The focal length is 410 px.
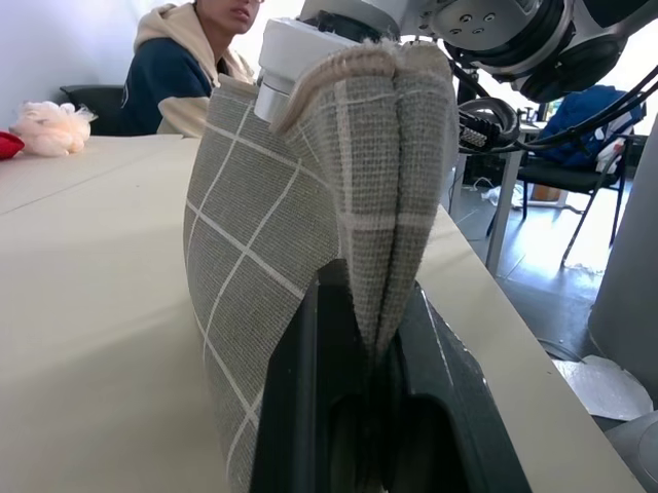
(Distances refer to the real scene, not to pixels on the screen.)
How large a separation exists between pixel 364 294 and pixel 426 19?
0.20m

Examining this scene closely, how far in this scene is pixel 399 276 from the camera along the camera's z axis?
2.54 inches

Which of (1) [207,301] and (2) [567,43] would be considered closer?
(1) [207,301]

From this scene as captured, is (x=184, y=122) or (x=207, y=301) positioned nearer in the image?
(x=207, y=301)

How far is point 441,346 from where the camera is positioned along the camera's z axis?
0.203 feet

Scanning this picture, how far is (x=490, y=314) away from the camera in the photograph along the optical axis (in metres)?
0.26

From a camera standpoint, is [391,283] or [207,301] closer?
[391,283]

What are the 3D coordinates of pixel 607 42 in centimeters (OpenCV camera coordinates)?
(18.5, -13.6, 26.3)

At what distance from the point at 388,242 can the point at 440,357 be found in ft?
0.06

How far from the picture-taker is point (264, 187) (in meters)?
0.14

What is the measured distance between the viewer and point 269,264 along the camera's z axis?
4.89 inches

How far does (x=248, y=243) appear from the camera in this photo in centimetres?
13.7

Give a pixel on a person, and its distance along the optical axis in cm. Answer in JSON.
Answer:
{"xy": [190, 67], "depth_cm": 89.1}

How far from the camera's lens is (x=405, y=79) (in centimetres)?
6.6

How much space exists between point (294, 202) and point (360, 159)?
0.198ft

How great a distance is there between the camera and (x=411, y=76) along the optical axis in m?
0.07

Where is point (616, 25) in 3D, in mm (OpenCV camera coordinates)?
(187, -145, 258)
